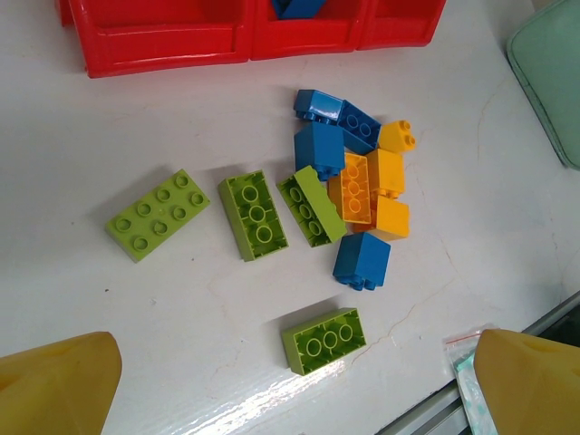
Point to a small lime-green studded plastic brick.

(324, 340)

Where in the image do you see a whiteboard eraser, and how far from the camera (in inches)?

I can't tell, because I don't see any whiteboard eraser.

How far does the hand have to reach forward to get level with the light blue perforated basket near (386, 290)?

I'd need a view that shows the light blue perforated basket, and this one doesn't.

